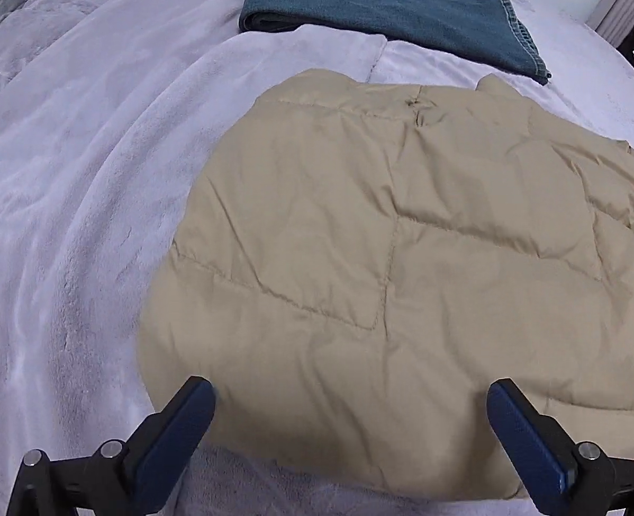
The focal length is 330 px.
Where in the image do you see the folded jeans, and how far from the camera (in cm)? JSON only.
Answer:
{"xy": [388, 9], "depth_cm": 32.9}

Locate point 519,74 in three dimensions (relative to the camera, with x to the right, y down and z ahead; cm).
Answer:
(26.4, -25.9, 33.2)

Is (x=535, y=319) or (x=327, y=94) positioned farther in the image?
(x=327, y=94)

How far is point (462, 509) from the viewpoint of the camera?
0.132 m

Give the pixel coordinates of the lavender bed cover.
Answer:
(54, 241)

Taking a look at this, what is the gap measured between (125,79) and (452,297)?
1.095 ft

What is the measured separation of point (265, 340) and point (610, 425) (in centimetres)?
17.1

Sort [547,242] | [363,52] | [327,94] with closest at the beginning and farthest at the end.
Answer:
[547,242]
[327,94]
[363,52]

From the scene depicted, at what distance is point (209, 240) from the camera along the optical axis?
0.149 metres

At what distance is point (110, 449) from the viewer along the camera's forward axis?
6.2cm

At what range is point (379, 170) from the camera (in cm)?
15.8

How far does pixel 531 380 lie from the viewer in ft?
0.358

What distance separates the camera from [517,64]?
32.4cm

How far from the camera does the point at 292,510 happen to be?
13.4 cm

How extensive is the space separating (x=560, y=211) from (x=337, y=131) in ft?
0.427

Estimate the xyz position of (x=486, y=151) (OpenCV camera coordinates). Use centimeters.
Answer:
(9.3, -6.2, 16.0)

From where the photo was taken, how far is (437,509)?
0.133m

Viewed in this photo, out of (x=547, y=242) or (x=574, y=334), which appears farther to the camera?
(x=547, y=242)

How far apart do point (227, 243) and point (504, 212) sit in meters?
0.133
